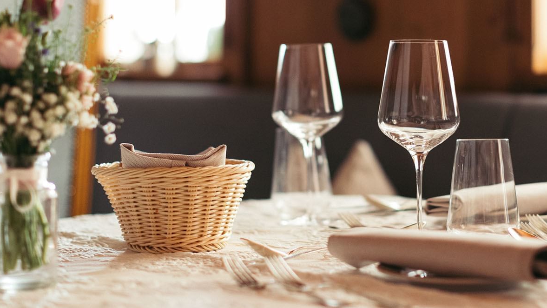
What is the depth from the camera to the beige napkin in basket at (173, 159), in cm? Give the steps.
Opposite edges: (121, 155), (226, 155)
Real size across the line of sight ~ 11.9 cm
Size in the image = 226 - 121 = 105 px
Focal length ~ 920 px
Distance from the camera = focal length * real size / size in the image = 920 * 11.9 / 105 = 104.3 cm
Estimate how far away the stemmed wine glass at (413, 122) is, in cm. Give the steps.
Opposite edges: (418, 39), (418, 228)
Real size across the line of sight ~ 21.4 cm
Size in the image = 228 - 39 = 189 px
Distance from the camera = focal length * real size / size in the image = 920 * 21.4 / 189 = 104.2 cm
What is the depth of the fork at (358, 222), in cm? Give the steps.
Opposite edges: (337, 214), (415, 226)
Real size across the line of sight ~ 10.1 cm
Size in the image = sqrt((415 - 337)**2 + (226 - 214)**2) = 79 px
Distance from the camera = focal length * real size / size in the image = 920 * 10.1 / 79 = 117.6 cm
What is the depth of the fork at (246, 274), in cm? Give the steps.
Opposite edges: (224, 255), (258, 289)
Real size across the line of sight ~ 4.4 cm
Size in the image = sqrt((258 - 224)**2 + (289 - 255)**2) = 48 px
Distance from the camera = focal length * real size / size in the image = 920 * 4.4 / 48 = 84.3 cm
